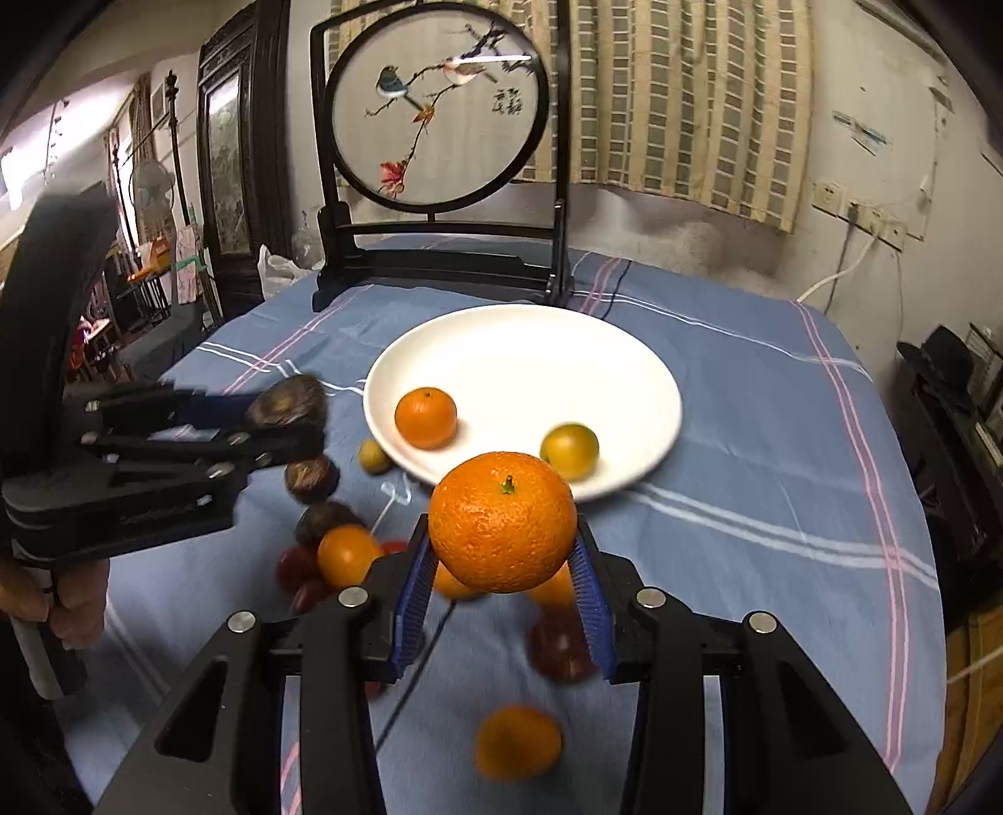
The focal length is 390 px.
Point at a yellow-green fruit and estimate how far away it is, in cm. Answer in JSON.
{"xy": [570, 451], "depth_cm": 24.1}
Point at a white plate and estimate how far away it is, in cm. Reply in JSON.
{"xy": [539, 350], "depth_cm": 38.1}
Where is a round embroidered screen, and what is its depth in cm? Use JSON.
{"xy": [439, 118], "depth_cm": 34.8}
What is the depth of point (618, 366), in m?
0.349
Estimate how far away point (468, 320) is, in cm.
39.1
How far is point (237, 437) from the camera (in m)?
0.117
